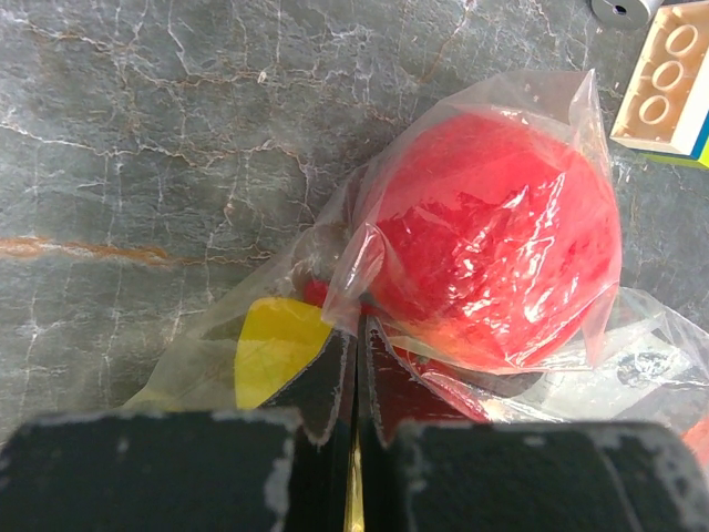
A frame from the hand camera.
How far is the surface at (507, 279) from where the picture was taken?
Answer:
126 millimetres
The red fruit at (497, 233) is it farther from camera than the surface at (266, 160)?
Answer:
Nope
Guess how far the surface at (384, 407) is from the lens.
Answer:
81 millimetres
i need the depth for the surface at (31, 299)
Answer:
136 millimetres
What distance is the surface at (629, 34) from the camera at?
Answer:
221 millimetres
In the actual world, the red fruit at (497, 233) is how far from the surface at (187, 384)?
Answer:
113 millimetres
distance from camera to the surface at (233, 194)?
Answer:
154 millimetres
